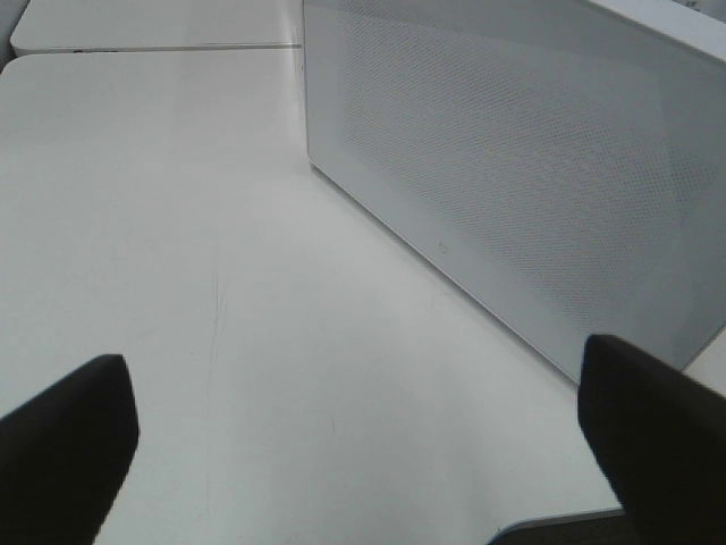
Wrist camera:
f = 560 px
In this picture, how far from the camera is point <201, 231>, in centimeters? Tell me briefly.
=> From where the picture was taken, point <201, 231> is about 49.5 centimeters away.
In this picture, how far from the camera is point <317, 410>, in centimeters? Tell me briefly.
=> From where the picture was taken, point <317, 410> is about 38.9 centimeters away.
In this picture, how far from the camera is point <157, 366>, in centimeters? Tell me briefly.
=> From where the picture was taken, point <157, 366> is about 40.7 centimeters away.
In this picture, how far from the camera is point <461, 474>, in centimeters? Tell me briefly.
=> From where the picture was taken, point <461, 474> is about 36.4 centimeters away.
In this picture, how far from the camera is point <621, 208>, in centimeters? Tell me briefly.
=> From where the picture was taken, point <621, 208> is about 29.7 centimeters away.
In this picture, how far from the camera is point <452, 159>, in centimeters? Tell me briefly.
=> From where the picture was taken, point <452, 159> is about 38.3 centimeters away.
